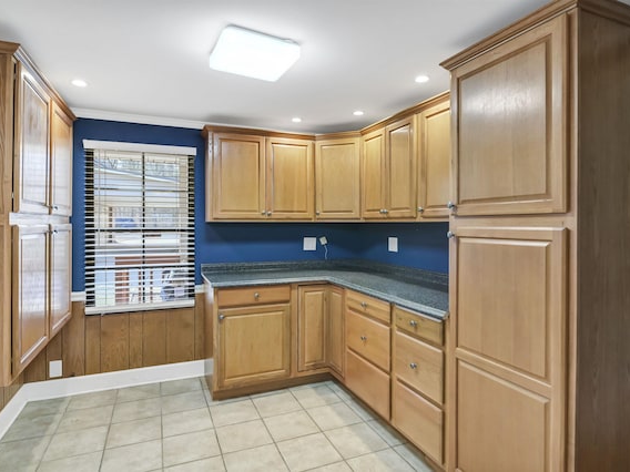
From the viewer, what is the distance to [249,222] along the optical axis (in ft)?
11.5

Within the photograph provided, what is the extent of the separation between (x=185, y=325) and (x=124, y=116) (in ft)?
6.23

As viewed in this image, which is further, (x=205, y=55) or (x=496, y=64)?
(x=205, y=55)

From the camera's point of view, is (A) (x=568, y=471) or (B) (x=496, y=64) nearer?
(A) (x=568, y=471)

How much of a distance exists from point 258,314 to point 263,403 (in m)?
0.69

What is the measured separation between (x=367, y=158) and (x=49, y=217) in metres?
2.42

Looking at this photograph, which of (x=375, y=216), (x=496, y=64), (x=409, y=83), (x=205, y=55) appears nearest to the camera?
(x=496, y=64)

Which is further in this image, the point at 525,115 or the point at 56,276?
the point at 56,276

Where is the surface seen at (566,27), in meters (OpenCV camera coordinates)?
(0.90, -0.75, 1.34)

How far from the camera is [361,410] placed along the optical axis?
110 inches

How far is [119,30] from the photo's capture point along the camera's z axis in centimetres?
185

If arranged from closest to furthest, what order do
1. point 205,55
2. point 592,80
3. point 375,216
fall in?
1. point 592,80
2. point 205,55
3. point 375,216

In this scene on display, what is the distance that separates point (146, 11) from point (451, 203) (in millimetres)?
1666

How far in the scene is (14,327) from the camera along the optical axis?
73.3 inches

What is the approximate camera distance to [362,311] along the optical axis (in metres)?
2.75

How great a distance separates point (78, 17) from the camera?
1736mm

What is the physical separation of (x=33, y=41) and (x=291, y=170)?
201 cm

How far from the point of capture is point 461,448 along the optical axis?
71.4 inches

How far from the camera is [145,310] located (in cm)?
332

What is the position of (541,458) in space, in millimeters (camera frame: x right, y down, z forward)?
(870, 853, 1440)

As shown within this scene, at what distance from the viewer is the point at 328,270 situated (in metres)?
3.83

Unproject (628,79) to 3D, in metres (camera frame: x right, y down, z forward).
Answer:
(1.20, -0.60, 1.44)

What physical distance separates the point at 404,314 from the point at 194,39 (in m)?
1.91
